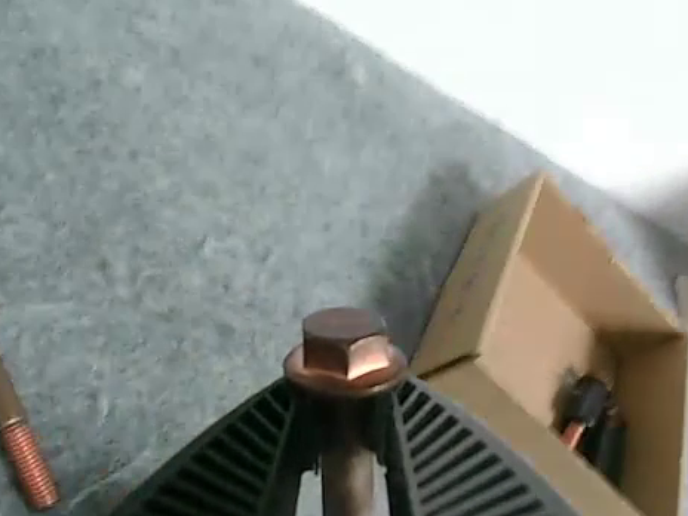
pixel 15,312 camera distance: 23.4 centimetres
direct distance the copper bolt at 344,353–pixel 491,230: 28.0 centimetres
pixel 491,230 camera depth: 37.8 centimetres
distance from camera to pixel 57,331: 23.9 centimetres
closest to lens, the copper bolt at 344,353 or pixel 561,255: The copper bolt at 344,353
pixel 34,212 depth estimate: 25.5 centimetres
